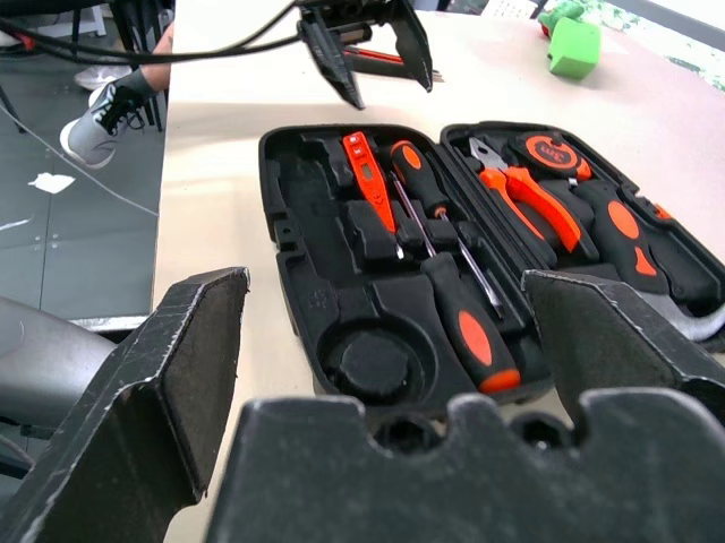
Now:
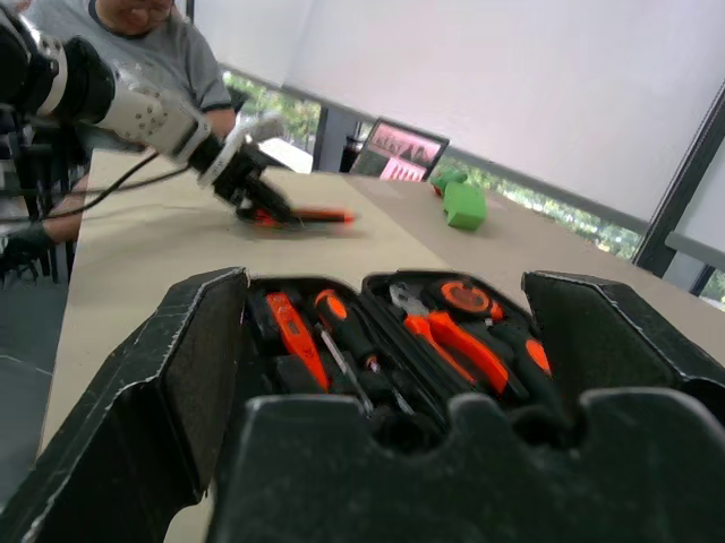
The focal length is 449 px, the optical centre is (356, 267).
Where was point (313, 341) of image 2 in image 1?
[385, 186]
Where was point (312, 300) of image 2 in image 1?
[387, 148]
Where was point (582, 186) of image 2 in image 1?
out of view
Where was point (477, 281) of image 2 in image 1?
[568, 136]
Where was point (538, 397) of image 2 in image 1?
[608, 260]
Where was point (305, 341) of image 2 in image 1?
[377, 186]
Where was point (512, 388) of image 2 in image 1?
[583, 248]
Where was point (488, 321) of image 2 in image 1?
[572, 180]
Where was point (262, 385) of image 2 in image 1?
[336, 226]
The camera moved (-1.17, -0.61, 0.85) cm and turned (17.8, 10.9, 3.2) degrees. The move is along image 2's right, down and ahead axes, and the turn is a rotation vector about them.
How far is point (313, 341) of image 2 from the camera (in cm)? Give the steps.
Match in image 1: (385, 186)
Lens distortion: small
Corrected for the turn = (385, 186) rotated by (-17.8, -10.9, -3.2) degrees = (298, 328)
Disparity in x = 298 - 313 = -15 px
Pixels from centre = 298 - 356 = -58 px
Depth = (focal length · move right - pixels from centre · move ahead) / disparity = (449 · (-1.17) - (-58) · 0.85) / (-15) = (-525.33 - (-49.3)) / (-15) = -476.03 / (-15) = 31.7 cm
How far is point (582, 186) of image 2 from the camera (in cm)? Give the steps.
Match in image 1: out of view, so can't triangulate
Estimated depth ≈ 90.0 cm
